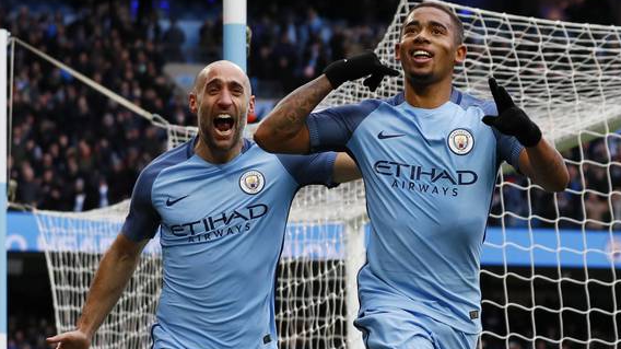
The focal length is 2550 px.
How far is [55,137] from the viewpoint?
39.1m

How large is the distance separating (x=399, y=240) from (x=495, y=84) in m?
0.83

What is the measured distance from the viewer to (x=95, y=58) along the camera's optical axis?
4387 centimetres

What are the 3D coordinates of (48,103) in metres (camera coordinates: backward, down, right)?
(-40.55, -1.13, -4.16)

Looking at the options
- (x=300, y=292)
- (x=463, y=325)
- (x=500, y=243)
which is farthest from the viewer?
(x=500, y=243)

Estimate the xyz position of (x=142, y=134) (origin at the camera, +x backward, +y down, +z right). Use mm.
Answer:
(-39936, -633, -2626)

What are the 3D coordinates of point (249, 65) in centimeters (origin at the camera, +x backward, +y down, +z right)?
(-4593, -197, -109)

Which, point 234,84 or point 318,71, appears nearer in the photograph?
point 234,84

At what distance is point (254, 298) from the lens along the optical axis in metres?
10.0

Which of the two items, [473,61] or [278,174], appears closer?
[278,174]

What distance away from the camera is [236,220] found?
10.1 metres

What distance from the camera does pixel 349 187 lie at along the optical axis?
17.4 metres

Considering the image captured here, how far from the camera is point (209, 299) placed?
32.8 ft

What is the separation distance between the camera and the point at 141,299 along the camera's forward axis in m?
21.2

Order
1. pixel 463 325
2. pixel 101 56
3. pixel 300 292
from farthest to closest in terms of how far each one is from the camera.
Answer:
pixel 101 56, pixel 300 292, pixel 463 325

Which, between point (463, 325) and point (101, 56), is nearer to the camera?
point (463, 325)

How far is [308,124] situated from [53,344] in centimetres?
178

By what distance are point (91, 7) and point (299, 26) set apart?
409cm

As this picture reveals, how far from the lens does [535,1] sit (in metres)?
57.2

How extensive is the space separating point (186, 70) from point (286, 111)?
38259mm

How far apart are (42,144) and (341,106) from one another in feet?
97.8

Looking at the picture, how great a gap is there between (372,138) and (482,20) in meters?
5.60

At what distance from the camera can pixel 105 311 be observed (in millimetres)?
10698
